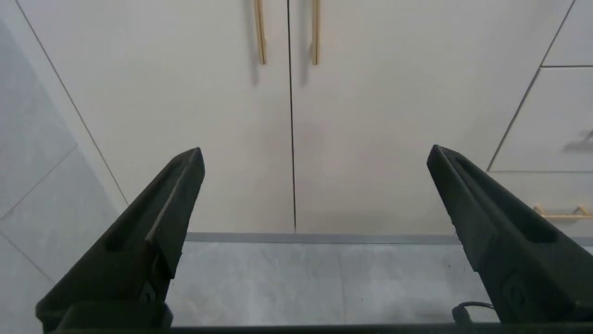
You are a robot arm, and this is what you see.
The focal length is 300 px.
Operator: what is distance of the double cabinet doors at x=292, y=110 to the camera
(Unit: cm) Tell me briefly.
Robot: The double cabinet doors at x=292, y=110 appears at a camera distance of 54 centimeters.
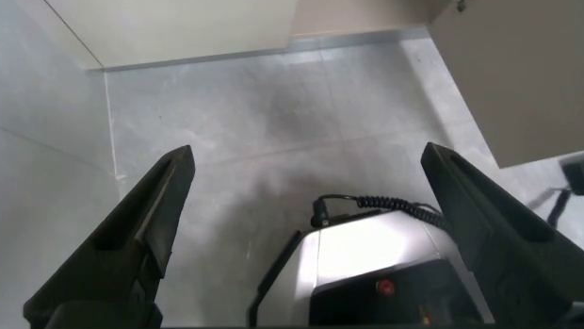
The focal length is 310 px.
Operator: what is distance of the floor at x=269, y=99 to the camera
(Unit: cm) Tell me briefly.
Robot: The floor at x=269, y=99 appears at a camera distance of 79 centimeters.
